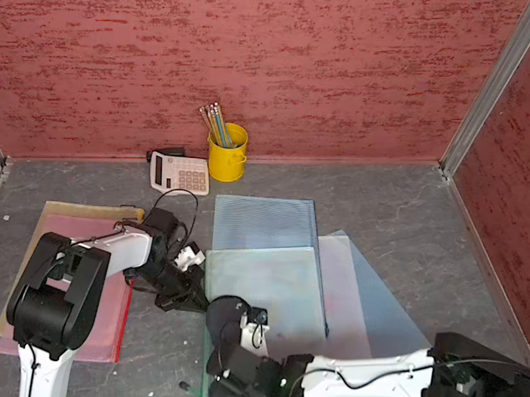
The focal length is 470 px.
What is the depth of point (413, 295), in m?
0.993
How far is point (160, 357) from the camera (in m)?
0.904
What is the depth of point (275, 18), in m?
0.948
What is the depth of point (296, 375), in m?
0.633
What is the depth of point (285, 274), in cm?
103.7
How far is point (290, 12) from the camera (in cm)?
94.5
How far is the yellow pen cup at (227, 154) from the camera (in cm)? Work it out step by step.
Physical size ≈ 14.8 cm
Opposite edges: (227, 124), (227, 183)
Size in pixels = 183 - 124 = 59 px
Depth = focal length × physical size / size in pixels = 470 × 14.8 / 59 = 117.9 cm
